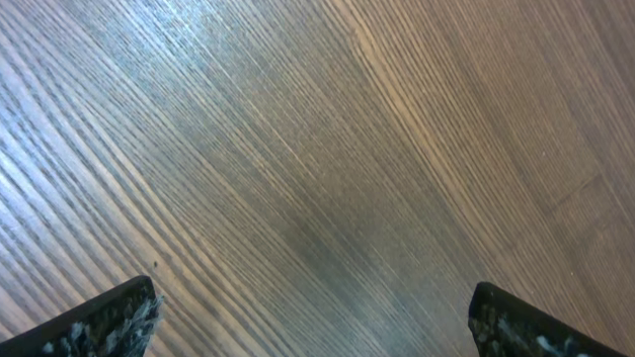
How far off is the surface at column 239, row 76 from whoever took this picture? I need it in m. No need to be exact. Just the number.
0.16
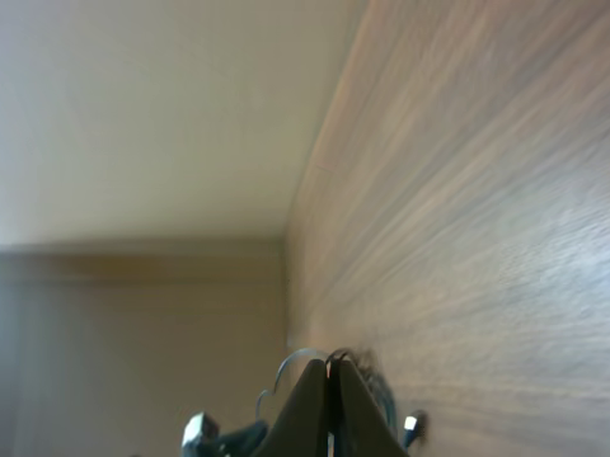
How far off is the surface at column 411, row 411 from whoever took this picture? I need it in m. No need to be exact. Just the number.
0.33
